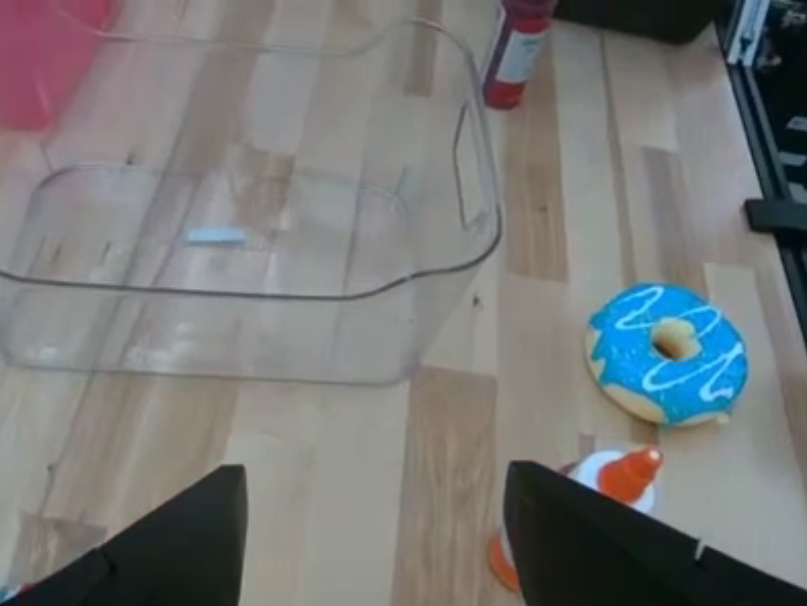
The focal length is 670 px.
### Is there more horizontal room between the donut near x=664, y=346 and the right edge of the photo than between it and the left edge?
no

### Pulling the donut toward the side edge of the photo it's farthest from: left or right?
left

